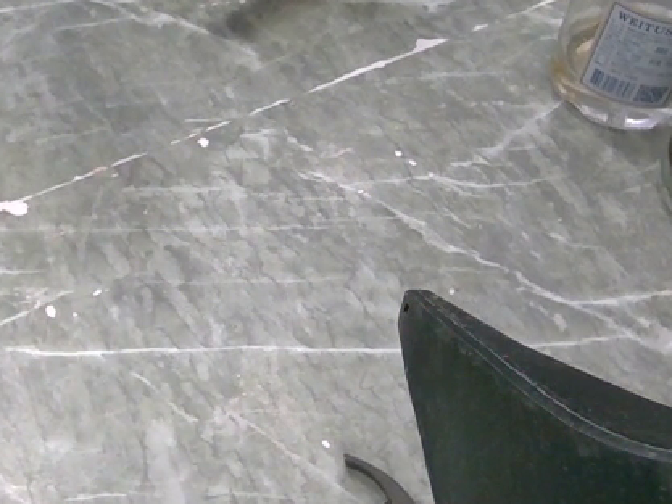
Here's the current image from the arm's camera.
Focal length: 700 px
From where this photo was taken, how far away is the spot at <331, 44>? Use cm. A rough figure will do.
The z-distance from the camera to the spot at <331, 44> is 48 cm.
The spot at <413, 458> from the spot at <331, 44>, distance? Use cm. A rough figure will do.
From the spot at <413, 458> to the spot at <331, 44> it is 27 cm.
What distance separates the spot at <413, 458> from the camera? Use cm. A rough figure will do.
From where the picture was taken, the spot at <413, 458> is about 35 cm away.
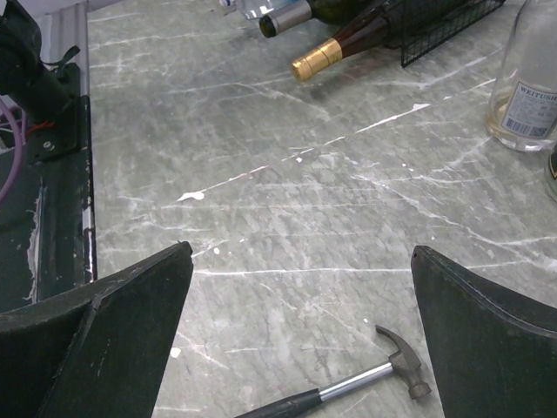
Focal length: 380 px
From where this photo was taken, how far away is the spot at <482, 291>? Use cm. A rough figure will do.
The z-distance from the camera to the spot at <482, 291> is 9 cm.
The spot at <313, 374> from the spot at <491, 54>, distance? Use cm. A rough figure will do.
From the spot at <313, 374> to the spot at <491, 54> it is 45 cm.
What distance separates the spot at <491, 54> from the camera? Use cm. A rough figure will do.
From where the picture was taken, the spot at <491, 54> is about 47 cm away.
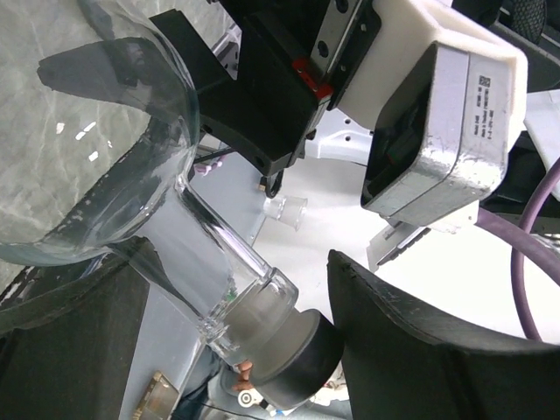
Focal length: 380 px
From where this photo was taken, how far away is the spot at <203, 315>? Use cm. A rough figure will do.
The z-distance from the camera to the spot at <203, 315> is 12 cm.
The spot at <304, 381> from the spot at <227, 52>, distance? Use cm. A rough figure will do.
From the spot at <304, 381> to the spot at <227, 52> it is 46 cm.
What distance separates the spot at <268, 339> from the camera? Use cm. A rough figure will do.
From where the picture was taken, the spot at <268, 339> is about 11 cm away.
